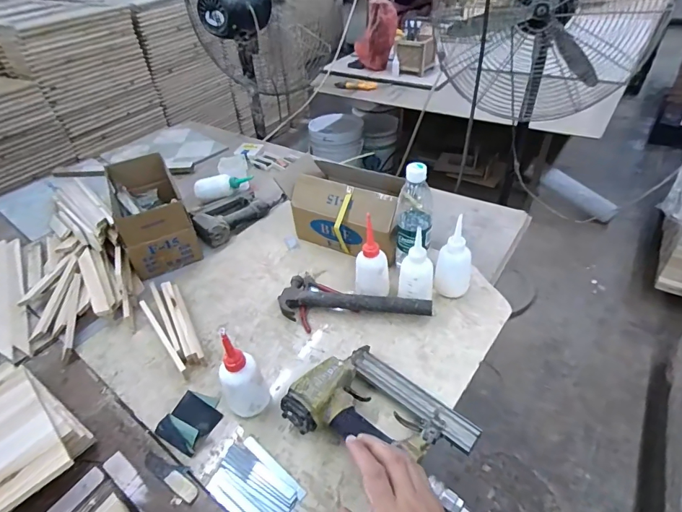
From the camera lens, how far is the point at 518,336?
1480 mm

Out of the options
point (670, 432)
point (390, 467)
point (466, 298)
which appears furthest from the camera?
point (670, 432)

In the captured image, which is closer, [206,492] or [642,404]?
[206,492]

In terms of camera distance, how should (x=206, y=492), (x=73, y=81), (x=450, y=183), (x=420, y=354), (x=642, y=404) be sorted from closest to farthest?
(x=206, y=492), (x=420, y=354), (x=642, y=404), (x=73, y=81), (x=450, y=183)

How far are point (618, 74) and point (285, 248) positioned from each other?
0.98 meters

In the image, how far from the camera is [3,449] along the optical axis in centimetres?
51.8

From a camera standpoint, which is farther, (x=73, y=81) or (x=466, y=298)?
(x=73, y=81)

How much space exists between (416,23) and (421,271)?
1.45 meters

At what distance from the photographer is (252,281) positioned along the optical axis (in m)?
0.80

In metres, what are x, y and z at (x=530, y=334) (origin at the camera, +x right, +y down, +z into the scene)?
(0.693, 0.289, 1.477)

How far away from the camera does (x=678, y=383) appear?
3.723ft

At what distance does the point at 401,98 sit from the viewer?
5.569 feet

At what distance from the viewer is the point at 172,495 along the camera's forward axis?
1.668 feet

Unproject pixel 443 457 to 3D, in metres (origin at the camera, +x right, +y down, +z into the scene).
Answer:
(0.300, 0.590, 1.168)

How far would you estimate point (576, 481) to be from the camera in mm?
1100

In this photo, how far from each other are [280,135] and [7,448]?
2197mm

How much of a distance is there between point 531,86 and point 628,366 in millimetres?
961

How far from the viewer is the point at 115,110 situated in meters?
1.68

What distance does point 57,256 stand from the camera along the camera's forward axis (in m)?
0.86

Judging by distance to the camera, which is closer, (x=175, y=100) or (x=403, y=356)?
(x=403, y=356)

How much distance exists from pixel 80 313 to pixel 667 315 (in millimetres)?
1834

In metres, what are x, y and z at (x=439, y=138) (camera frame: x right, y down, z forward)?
(0.505, -0.600, 2.082)

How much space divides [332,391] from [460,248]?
1.066ft
